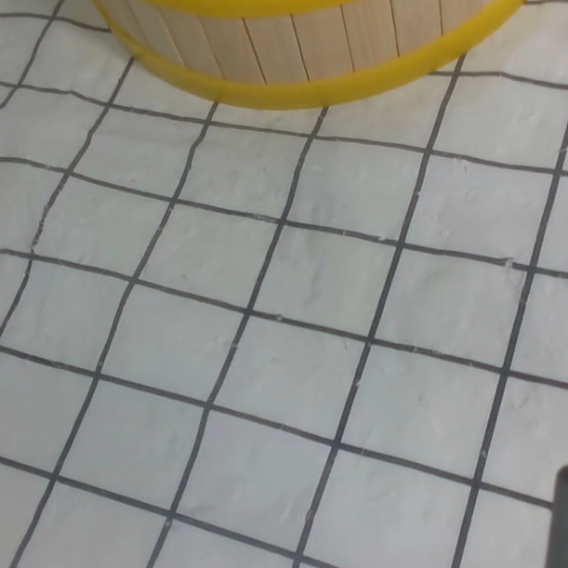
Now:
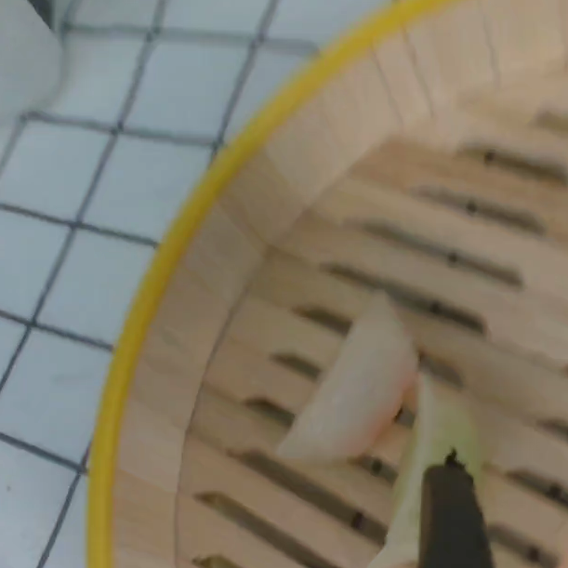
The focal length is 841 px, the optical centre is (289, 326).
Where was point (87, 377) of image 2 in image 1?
out of view
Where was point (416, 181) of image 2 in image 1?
out of view
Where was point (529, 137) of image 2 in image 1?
out of view
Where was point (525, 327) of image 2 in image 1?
out of view
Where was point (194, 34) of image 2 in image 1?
out of view
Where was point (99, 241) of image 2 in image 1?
out of view
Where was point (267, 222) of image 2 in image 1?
out of view
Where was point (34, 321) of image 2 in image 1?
out of view
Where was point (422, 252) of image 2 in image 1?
out of view
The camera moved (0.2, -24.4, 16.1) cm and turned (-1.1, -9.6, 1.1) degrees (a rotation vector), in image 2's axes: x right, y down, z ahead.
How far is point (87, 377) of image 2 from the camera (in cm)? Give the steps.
Match in image 1: out of view, so can't triangulate
Depth by eye ~ 29.0 cm
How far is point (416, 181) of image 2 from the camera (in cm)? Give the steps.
Match in image 1: out of view, so can't triangulate
Depth by eye ~ 23.7 cm
